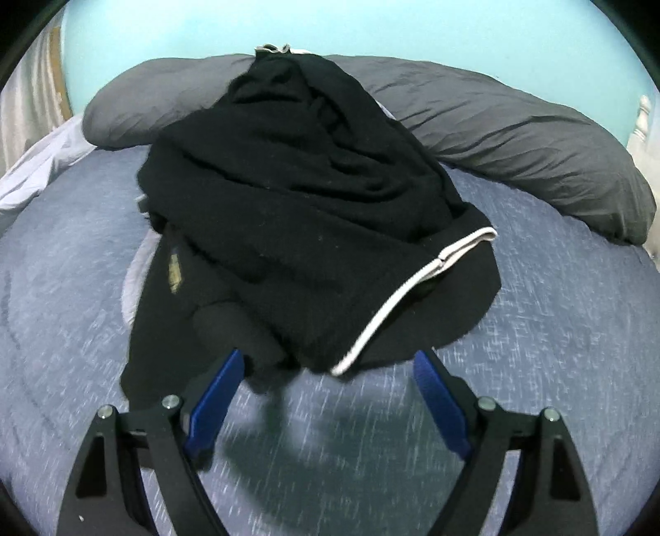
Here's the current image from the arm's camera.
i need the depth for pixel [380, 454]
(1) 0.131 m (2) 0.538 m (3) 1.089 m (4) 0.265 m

(1) 0.131 m

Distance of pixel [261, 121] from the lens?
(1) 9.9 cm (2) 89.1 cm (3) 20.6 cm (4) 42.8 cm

(3) 20.6 cm

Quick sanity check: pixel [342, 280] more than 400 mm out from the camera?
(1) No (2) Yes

(1) No

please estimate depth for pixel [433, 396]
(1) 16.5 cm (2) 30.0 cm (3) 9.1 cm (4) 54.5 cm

(3) 9.1 cm

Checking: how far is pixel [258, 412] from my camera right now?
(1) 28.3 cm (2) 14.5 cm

(2) 14.5 cm

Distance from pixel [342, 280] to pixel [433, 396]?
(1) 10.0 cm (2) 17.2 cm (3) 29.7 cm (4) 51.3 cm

(1) 10.0 cm

